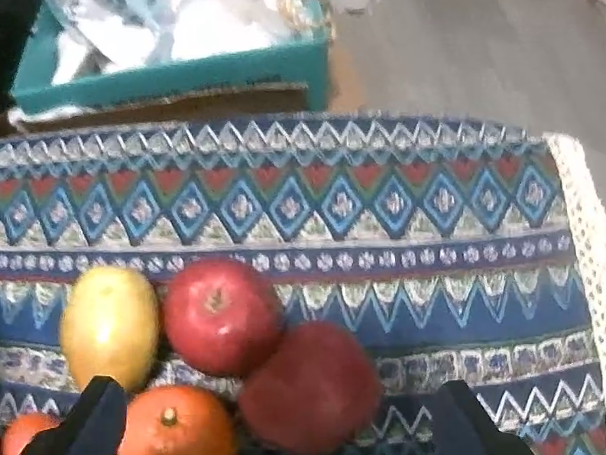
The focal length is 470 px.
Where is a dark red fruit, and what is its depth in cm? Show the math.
Location: (310, 389)
Endpoints: (270, 445), (358, 341)
Size in the image = √((358 − 270)² + (445 − 341)²) = 136 px
True size ≈ 6.7 cm
Depth = focal length × true size ÷ size in the image = 470 × 6.7 ÷ 136 = 23.2 cm
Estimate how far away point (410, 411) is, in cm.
26.2
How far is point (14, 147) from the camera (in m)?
0.35
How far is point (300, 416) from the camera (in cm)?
21.8
